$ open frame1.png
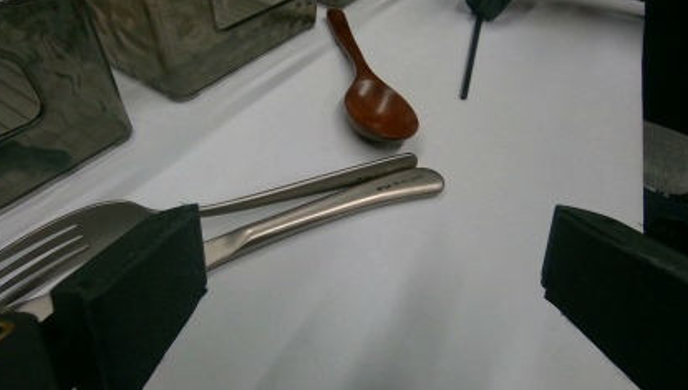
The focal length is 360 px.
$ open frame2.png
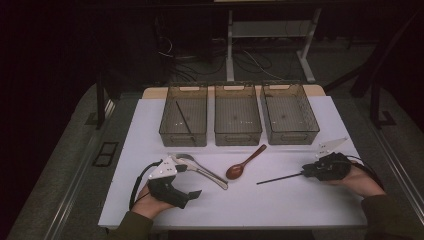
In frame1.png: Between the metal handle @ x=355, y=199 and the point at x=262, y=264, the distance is fifty-four millimetres.
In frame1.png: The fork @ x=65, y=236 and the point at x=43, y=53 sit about seventy-four millimetres from each other.
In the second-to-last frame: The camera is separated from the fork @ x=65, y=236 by one hundred thirty-three millimetres.
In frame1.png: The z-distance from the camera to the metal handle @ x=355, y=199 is one hundred seventy-six millimetres.
